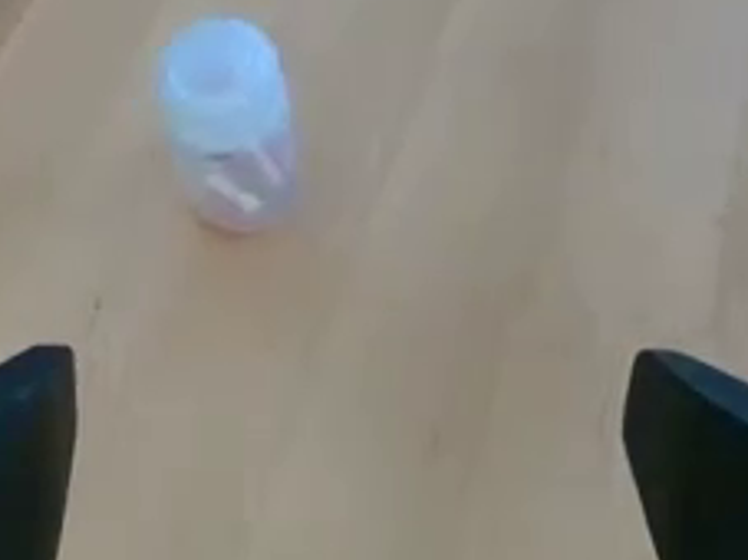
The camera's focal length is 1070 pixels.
How wide do my fingers need to spread to hold the white-capped bottle at (219,120)?
Answer: Roughly 3.3 cm.
Estimate depth: the white-capped bottle at (219,120).
Answer: Roughly 27.2 cm.
